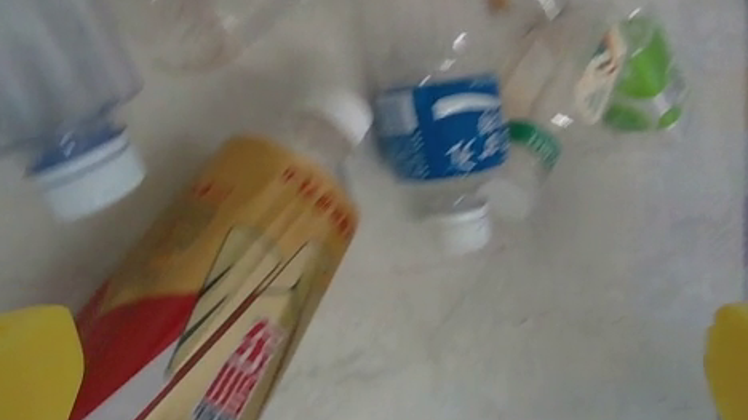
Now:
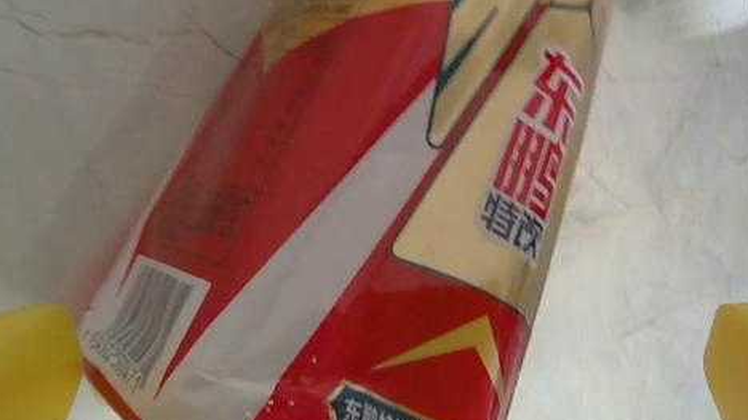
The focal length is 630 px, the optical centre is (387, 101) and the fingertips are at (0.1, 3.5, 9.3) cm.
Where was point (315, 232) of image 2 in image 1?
out of view
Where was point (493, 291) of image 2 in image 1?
out of view
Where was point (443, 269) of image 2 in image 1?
out of view
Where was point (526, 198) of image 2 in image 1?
[226, 403]
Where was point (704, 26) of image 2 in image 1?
[456, 247]
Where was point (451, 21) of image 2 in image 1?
[197, 303]
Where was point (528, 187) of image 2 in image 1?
[228, 396]
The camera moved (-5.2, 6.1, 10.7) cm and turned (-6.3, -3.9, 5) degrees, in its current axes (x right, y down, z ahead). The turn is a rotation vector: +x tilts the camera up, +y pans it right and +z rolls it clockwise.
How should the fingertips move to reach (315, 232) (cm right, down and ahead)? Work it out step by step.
Same point in image 1: out of view, so can't triangulate
Estimated depth ≈ 8.6 cm
Right of the camera = (x − centre x) × depth / focal length = (315 − 387) × 8.6 / 630 = -1.0 cm
Down from the camera = (y − centre y) × depth / focal length = (232 − 101) × 8.6 / 630 = 1.8 cm
From the fingertips = (right, down, depth) − fingertips = (-1.0, 1.8, 8.6) − (0.1, 3.5, 9.3) = (-1.1, -1.7, -0.7) cm
Would the fingertips close on that exact spot? no
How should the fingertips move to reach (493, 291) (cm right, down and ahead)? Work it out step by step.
Same point in image 1: out of view, so can't triangulate
Estimated depth ≈ 9.6 cm
Right of the camera = (x − centre x) × depth / focal length = (493 − 387) × 9.6 / 630 = 1.6 cm
Down from the camera = (y − centre y) × depth / focal length = (291 − 101) × 9.6 / 630 = 2.9 cm
From the fingertips = (right, down, depth) − fingertips = (1.6, 2.9, 9.6) − (0.1, 3.5, 9.3) = (1.5, -0.6, 0.3) cm
Would the fingertips close on that exact spot? maybe
